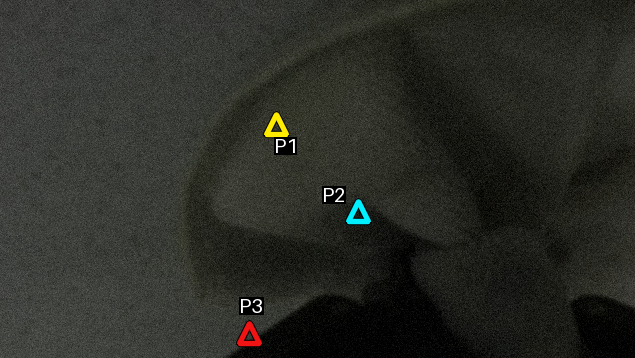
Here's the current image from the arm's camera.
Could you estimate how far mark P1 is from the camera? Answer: 12.6 centimeters
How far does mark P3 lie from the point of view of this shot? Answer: 19.0 centimeters
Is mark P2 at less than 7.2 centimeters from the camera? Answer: no
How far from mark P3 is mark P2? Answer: 7.9 centimeters
